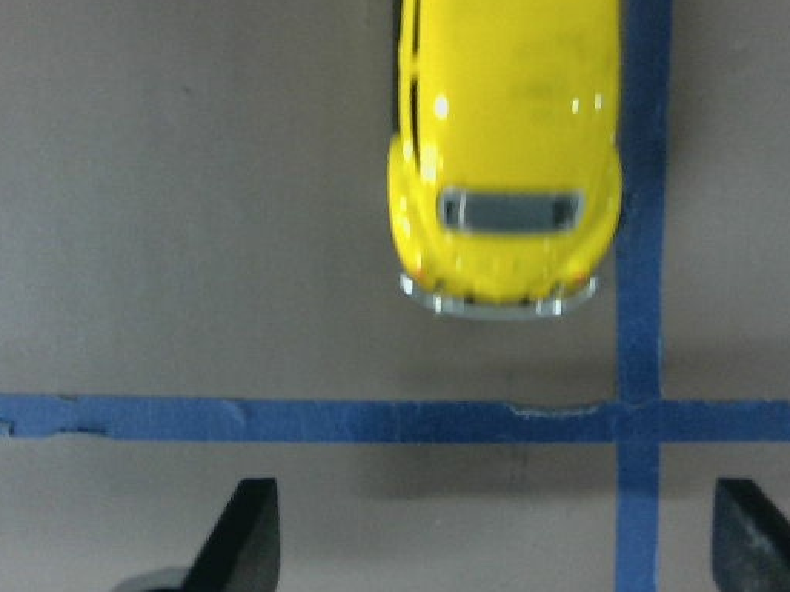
does the yellow beetle car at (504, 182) fall within 1 inch of gripper tips
no

